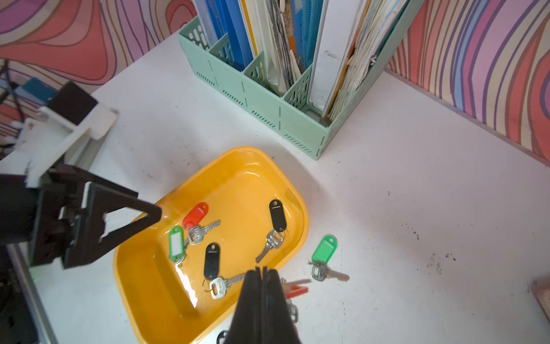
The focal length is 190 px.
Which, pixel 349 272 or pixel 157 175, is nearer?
pixel 349 272

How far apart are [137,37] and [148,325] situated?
0.592 meters

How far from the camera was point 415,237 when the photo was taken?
29.1cm

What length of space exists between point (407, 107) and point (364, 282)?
309 millimetres

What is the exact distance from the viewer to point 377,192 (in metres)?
0.318

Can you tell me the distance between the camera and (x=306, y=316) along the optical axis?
0.266 m

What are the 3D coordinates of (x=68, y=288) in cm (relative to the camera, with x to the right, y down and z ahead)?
(-31.0, 17.1, 30.2)

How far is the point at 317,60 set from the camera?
0.917 ft

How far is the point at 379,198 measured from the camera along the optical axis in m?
0.314

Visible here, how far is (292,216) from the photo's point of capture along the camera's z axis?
310 millimetres

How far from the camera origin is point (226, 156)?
288mm

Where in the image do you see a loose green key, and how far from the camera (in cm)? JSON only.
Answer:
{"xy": [324, 252], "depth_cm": 28.9}

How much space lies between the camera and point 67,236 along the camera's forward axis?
175mm

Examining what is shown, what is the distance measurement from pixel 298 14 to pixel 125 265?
396 millimetres

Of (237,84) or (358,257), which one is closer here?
(358,257)

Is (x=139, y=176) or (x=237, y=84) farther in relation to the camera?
(x=139, y=176)

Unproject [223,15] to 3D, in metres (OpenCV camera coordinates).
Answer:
(-0.067, -0.234, 0.309)

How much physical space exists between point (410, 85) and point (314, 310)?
0.425 metres
